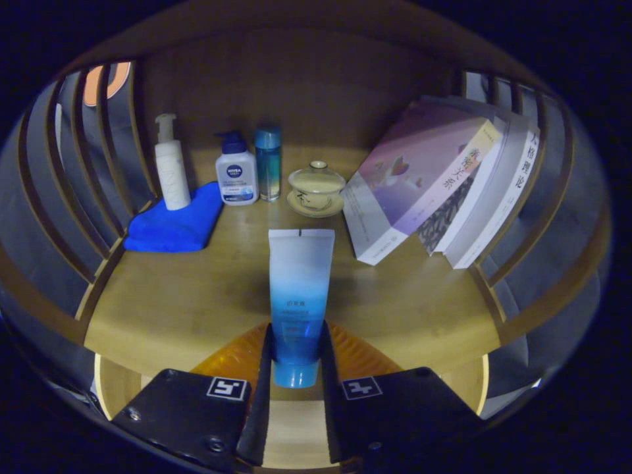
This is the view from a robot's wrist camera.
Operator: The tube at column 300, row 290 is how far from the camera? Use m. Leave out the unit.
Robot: 0.111
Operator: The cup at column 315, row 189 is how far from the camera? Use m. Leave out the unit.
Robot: 0.274
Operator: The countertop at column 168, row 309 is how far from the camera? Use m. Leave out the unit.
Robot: 0.171
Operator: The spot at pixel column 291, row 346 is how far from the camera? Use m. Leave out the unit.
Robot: 0.112
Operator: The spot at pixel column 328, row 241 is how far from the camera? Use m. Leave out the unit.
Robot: 0.111
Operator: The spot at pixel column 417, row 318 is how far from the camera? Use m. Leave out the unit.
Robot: 0.195
